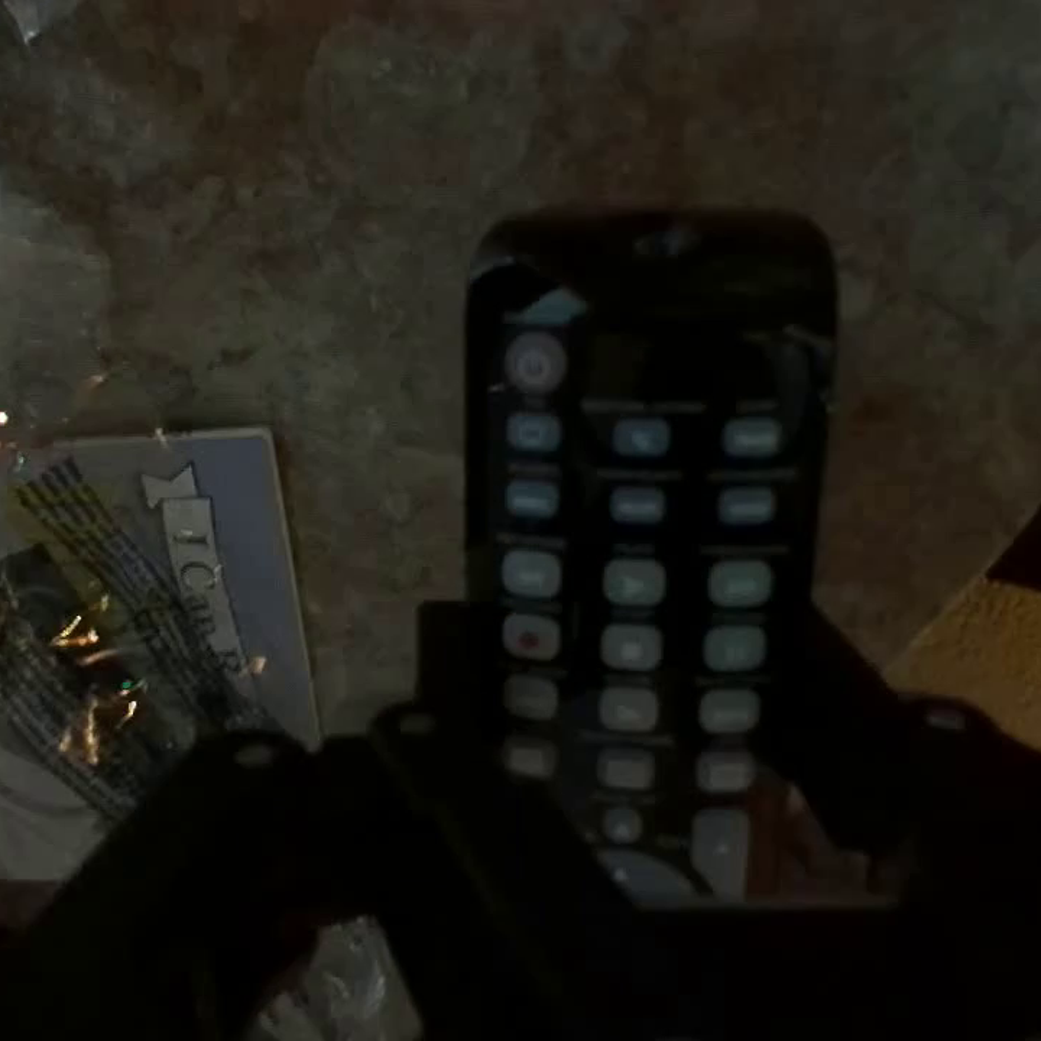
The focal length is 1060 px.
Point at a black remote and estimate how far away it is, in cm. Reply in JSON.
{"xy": [651, 315], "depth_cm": 13.5}
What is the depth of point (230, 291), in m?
0.27
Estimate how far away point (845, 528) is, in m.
0.27
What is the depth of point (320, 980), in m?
0.35
